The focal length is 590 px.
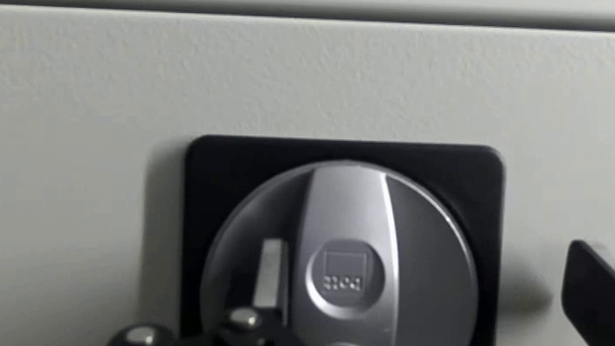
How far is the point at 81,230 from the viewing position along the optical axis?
15.8 centimetres

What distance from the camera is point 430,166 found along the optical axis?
0.158 meters

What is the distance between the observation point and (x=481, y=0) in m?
0.164

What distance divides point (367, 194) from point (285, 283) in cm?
3.2

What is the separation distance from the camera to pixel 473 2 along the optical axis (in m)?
0.164

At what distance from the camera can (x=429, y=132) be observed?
0.162 meters

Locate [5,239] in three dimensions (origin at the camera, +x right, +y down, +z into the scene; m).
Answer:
(-0.080, 0.018, 0.157)

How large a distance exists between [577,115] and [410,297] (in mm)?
69

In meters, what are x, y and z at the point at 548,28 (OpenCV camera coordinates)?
(0.068, -0.040, 0.167)

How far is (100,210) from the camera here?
158mm

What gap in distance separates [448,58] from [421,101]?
14 millimetres

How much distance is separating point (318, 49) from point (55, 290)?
95 millimetres

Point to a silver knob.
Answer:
(345, 270)

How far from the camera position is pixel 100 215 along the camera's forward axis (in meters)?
0.158

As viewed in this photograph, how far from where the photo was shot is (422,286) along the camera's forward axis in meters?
0.153
